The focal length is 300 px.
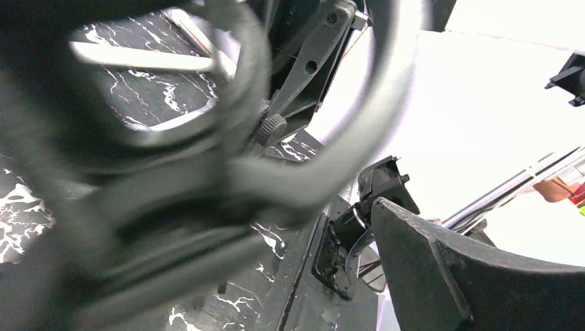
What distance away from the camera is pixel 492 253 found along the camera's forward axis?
3.13 inches

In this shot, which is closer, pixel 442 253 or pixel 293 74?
pixel 442 253

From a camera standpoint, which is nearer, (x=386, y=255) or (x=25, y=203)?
(x=386, y=255)

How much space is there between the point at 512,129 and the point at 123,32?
29.68 inches

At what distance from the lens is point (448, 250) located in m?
0.081

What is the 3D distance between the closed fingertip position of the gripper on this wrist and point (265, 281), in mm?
220

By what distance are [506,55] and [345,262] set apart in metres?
0.469

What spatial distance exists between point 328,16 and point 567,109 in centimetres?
61.0

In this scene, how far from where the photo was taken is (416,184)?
711 mm

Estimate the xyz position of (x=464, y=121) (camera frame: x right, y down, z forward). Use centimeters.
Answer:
(36.5, -9.7, 60.8)

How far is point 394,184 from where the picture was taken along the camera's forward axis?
0.381 meters

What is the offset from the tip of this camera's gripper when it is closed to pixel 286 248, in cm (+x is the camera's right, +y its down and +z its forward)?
(0.2, 8.8, 24.2)

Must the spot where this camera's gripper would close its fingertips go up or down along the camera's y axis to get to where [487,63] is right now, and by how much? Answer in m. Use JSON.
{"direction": "up", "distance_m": 0.213}

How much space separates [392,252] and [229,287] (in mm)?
231

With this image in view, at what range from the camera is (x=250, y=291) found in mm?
317

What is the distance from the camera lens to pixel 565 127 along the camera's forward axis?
55.7 centimetres

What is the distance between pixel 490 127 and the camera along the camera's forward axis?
600 mm

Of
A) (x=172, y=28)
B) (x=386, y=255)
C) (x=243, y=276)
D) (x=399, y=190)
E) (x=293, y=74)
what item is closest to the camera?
(x=386, y=255)

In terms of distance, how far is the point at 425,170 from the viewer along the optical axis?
68.7cm

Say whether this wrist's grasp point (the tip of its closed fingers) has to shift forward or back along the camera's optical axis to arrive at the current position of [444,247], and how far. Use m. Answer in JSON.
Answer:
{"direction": "back", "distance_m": 0.065}

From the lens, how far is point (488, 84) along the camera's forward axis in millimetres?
563

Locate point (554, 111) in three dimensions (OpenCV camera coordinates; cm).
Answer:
(50.2, -10.7, 55.3)

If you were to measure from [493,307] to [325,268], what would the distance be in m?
0.355

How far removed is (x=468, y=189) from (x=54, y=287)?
0.768 m

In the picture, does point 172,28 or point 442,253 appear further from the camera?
point 172,28

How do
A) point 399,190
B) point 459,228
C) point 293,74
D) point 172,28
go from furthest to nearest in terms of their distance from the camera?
point 459,228
point 172,28
point 399,190
point 293,74

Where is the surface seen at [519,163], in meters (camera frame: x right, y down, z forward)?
(0.482, -0.011, 0.610)
